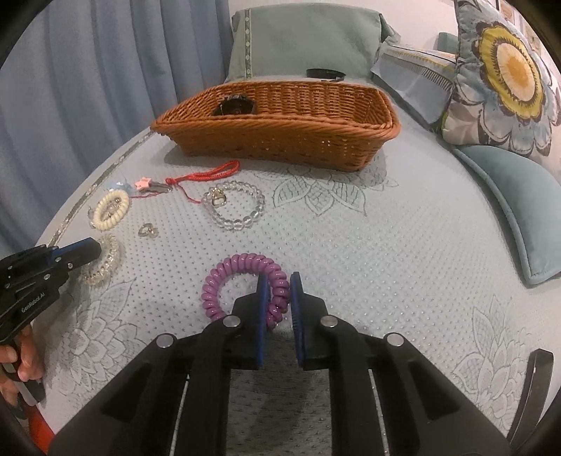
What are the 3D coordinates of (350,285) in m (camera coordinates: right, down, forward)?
(0.046, 0.038, 0.133)

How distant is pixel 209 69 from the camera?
32.67 inches

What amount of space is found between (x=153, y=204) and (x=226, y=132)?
0.11 metres

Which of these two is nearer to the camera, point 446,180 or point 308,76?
point 446,180

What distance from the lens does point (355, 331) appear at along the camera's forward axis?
2.70 inches

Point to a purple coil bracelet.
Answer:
(221, 277)

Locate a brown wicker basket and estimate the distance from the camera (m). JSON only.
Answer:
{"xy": [281, 140], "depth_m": 0.197}

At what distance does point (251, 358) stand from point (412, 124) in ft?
1.64

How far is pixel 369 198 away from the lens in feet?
0.62

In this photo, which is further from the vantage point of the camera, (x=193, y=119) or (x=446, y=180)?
(x=446, y=180)

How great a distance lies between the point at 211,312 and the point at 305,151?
0.17 meters

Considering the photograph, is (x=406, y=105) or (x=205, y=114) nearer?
(x=205, y=114)

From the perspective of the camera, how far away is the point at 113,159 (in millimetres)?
349

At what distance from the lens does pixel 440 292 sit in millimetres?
124

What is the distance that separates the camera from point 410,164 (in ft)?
0.77

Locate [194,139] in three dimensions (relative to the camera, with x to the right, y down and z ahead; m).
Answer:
(-0.100, -0.104, 0.225)

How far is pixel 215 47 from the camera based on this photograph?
0.82 m

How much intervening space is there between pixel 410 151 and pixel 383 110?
10.8cm

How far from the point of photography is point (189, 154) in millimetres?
262
